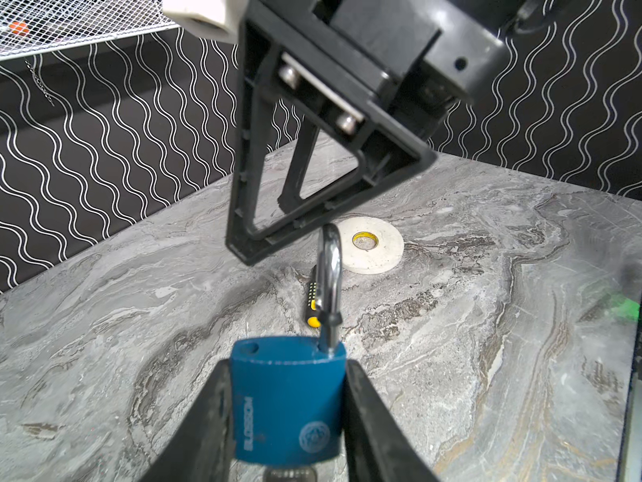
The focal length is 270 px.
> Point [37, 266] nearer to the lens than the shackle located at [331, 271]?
No.
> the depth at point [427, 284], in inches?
15.8 inches.
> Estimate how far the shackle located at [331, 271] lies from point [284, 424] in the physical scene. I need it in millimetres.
46 millimetres.
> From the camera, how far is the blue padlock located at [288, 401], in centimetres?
8.4 centimetres.
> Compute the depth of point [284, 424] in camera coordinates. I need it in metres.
0.084 metres.
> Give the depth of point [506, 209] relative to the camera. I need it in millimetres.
505 millimetres.
